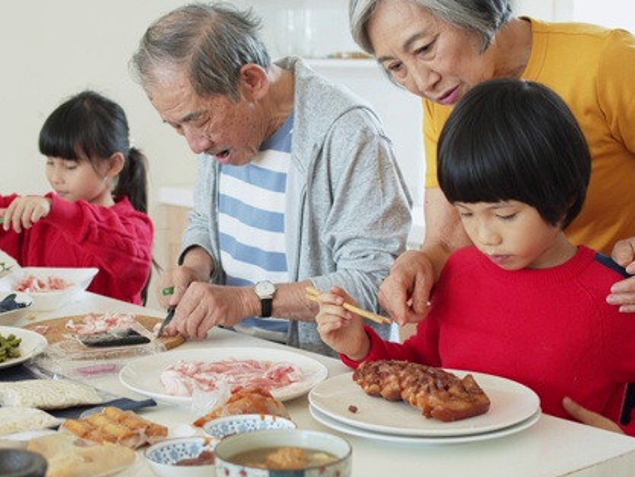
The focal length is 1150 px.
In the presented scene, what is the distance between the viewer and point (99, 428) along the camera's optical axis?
4.91 feet

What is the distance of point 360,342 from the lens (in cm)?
186

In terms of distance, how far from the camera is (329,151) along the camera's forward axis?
2404 millimetres

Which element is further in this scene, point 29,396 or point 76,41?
point 76,41

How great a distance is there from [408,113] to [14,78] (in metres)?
1.58

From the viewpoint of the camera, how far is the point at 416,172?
4.51 m

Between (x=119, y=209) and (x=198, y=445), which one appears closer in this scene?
(x=198, y=445)

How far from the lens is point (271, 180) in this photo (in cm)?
254

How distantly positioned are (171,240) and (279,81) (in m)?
2.58

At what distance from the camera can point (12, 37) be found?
4.55 meters

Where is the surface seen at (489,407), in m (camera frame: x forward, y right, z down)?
(1.57, 0.23, 0.23)

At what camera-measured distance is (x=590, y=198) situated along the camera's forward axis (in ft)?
6.70

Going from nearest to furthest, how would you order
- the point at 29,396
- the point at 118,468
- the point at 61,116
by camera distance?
1. the point at 118,468
2. the point at 29,396
3. the point at 61,116

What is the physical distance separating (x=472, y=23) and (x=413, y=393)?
718 millimetres

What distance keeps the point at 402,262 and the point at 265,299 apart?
403mm

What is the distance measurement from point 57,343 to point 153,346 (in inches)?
7.3

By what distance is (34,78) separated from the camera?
15.1 ft

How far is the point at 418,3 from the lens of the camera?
197 cm

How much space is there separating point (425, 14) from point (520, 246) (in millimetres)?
469

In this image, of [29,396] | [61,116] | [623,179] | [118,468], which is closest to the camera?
[118,468]

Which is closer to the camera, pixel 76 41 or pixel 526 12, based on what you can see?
pixel 526 12

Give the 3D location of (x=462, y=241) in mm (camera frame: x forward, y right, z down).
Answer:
(2101, 263, 6)

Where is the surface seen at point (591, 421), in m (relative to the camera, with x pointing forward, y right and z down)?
(1.68, 0.40, 0.27)
